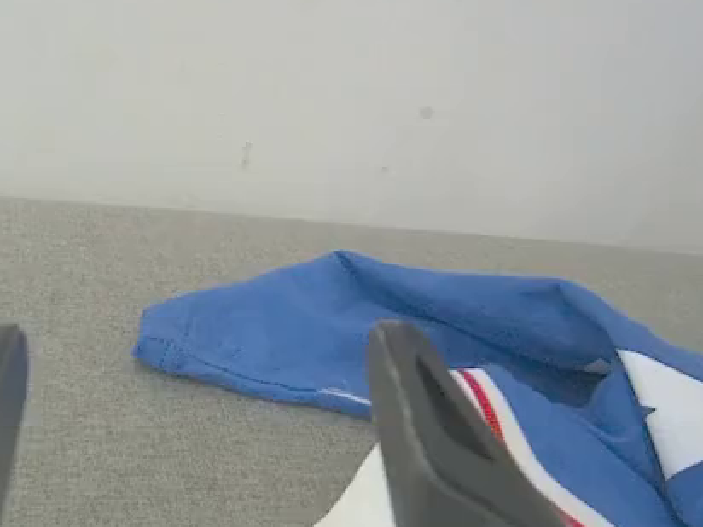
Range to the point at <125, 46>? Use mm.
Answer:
About 530 mm from the camera.
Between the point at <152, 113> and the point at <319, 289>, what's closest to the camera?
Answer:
Closer: the point at <319, 289>
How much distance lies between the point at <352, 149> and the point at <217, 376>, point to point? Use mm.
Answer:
Roughly 332 mm.
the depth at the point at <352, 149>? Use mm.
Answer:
The camera is 624 mm from the point at <352, 149>.
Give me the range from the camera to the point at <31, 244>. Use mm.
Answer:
Estimated at 399 mm.
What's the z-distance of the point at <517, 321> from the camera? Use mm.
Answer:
Maybe 347 mm.
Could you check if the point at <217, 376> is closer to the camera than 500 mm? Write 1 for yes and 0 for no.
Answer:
1
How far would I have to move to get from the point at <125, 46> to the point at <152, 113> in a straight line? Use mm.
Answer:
That's roughly 51 mm.
